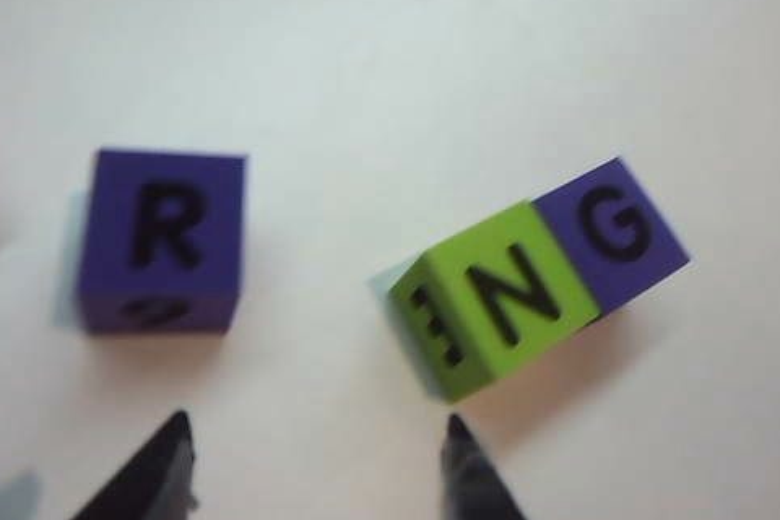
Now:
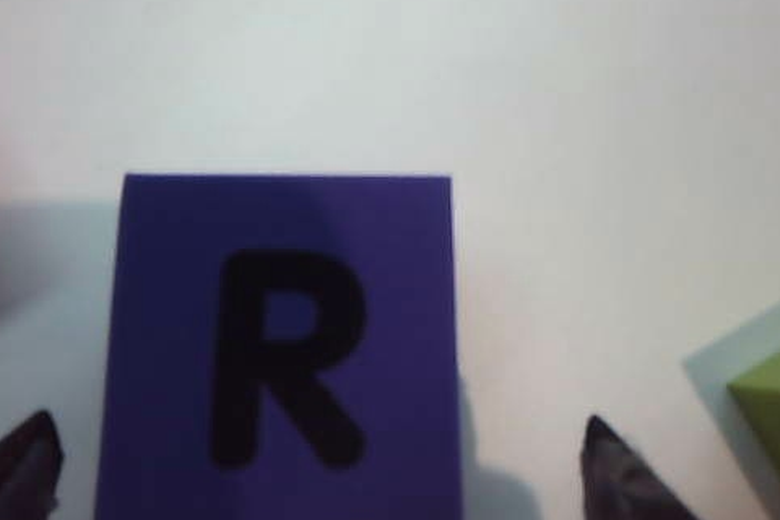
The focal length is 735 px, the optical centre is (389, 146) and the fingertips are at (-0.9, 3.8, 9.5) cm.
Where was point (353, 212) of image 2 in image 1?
[202, 168]
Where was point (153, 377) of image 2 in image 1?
[109, 229]
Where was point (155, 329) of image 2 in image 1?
[110, 209]
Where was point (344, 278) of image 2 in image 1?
[196, 194]
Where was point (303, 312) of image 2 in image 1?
[177, 207]
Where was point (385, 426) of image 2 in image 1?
[211, 252]
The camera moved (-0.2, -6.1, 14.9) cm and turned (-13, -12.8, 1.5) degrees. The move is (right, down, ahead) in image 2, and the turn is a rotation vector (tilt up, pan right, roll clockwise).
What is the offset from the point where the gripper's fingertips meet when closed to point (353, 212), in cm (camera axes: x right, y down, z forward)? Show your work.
Same point in image 1: (202, 168)
Lens distortion: small
Corrected for the turn = (202, 168) rotated by (13, 12.8, -1.5) degrees = (367, 3)
Parallax in y = 3 - 212 = -209 px
Pixels from centre = 3 - 146 = -143 px
Depth = (focal length * move down - pixels from centre * move ahead) / parallax = (735 * (-6.1) - (-143) * 14.9) / (-209) = (-4483.5 - (-2130.7)) / (-209) = -2352.8 / (-209) = 11.3 cm
Right of the camera = (x - centre x) * depth / focal length = (353 - 389) * 11.3 / 735 = -0.6 cm
Down from the camera = (y - centre y) * depth / focal length = (212 - 146) * 11.3 / 735 = 1.0 cm
From the fingertips = (right, down, depth) - fingertips = (-0.6, 1.0, 11.3) - (-0.9, 3.8, 9.5) = (0.3, -2.8, 1.8) cm
If I closed now, would that point be between the fingertips? no
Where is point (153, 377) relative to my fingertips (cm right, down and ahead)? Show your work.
Same point in image 1: (109, 229)
Lens distortion: small
Corrected for the turn = (109, 229) rotated by (13, 12.8, -1.5) degrees = (286, 66)
Parallax in y = 66 - 377 = -311 px
Pixels from centre = 66 - 146 = -80 px
Depth = (focal length * move down - pixels from centre * move ahead) / parallax = (735 * (-6.1) - (-80) * 14.9) / (-311) = (-4483.5 - (-1192)) / (-311) = -3291.5 / (-311) = 10.6 cm
Right of the camera = (x - centre x) * depth / focal length = (153 - 389) * 10.6 / 735 = -3.4 cm
Down from the camera = (y - centre y) * depth / focal length = (377 - 146) * 10.6 / 735 = 3.3 cm
From the fingertips = (right, down, depth) - fingertips = (-3.4, 3.3, 10.6) - (-0.9, 3.8, 9.5) = (-2.5, -0.5, 1.1) cm
If I closed now, would that point be between the fingertips? maybe
